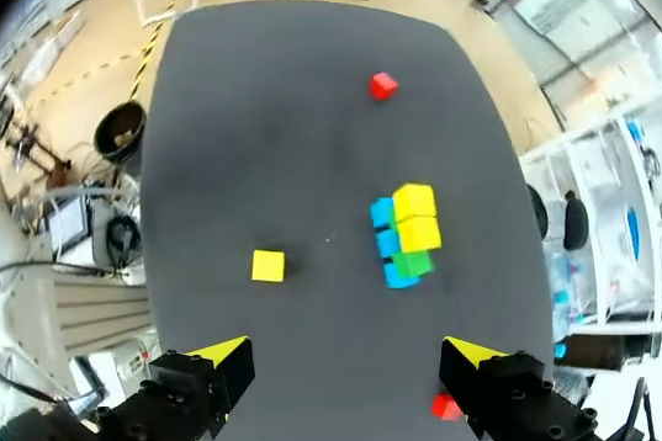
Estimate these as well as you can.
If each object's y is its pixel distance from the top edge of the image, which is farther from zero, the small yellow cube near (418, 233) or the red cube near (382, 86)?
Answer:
the small yellow cube
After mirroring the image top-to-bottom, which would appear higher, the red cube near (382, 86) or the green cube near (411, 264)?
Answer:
the green cube
